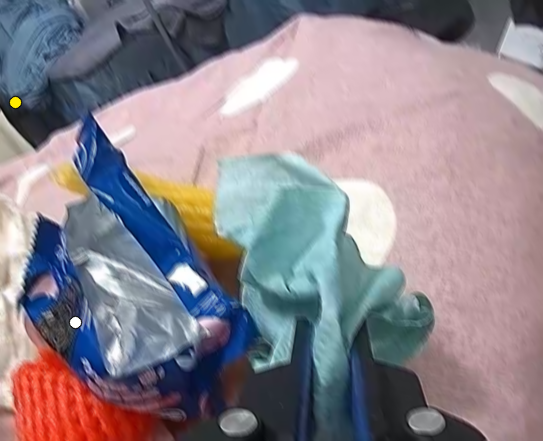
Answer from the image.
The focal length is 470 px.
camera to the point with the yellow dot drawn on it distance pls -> 173 cm
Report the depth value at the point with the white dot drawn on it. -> 13 cm
